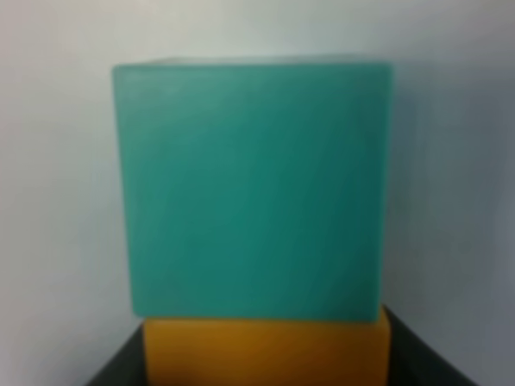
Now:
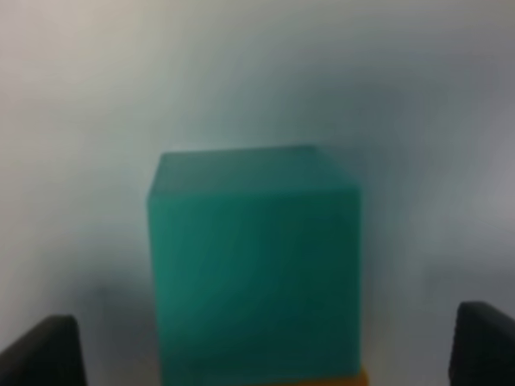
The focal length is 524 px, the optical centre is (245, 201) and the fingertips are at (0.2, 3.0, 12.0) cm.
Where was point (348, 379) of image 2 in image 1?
[363, 326]
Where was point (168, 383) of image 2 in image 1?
[137, 304]
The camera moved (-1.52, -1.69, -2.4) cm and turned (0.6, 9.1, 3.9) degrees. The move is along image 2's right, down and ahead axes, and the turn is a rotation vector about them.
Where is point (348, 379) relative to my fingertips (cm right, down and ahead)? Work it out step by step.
In image 1: (363, 326)
Lens distortion: small
Corrected for the turn = (363, 326) rotated by (-0.6, -9.1, -3.9) degrees = (286, 323)
Shift in x = 286 - 348 = -62 px
Pixels from centre = 286 - 245 = 41 px
Depth = (focal length * move right - pixels from centre * move ahead) / shift = (524 * (-1.52) - 41 * (-2.4)) / (-62) = (-796.48 - (-98.4)) / (-62) = -698.08 / (-62) = 11.3 cm
Right of the camera = (x - centre x) * depth / focal length = (348 - 245) * 11.3 / 524 = 2.2 cm
Down from the camera = (y - centre y) * depth / focal length = (379 - 201) * 11.3 / 524 = 3.8 cm
Offset = (right, down, depth) - fingertips = (2.2, 3.8, 11.3) - (0.2, 3.0, 12.0) = (2.0, 0.8, -0.7) cm
Between the fingers? yes
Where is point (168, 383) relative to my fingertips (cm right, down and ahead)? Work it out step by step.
In image 1: (137, 304)
Lens distortion: small
Corrected for the turn = (137, 304) rotated by (-0.6, -9.1, -3.9) degrees = (54, 325)
Shift in x = 54 - 168 = -114 px
Pixels from centre = 54 - 245 = -191 px
Depth = (focal length * move right - pixels from centre * move ahead) / shift = (524 * (-1.52) - (-191) * (-2.4)) / (-114) = (-796.48 - 458.4) / (-114) = -1254.88 / (-114) = 11.0 cm
Right of the camera = (x - centre x) * depth / focal length = (168 - 245) * 11.0 / 524 = -1.6 cm
Down from the camera = (y - centre y) * depth / focal length = (383 - 201) * 11.0 / 524 = 3.8 cm
Offset = (right, down, depth) - fingertips = (-1.6, 3.8, 11.0) - (0.2, 3.0, 12.0) = (-1.8, 0.8, -1.0) cm
Between the fingers? yes
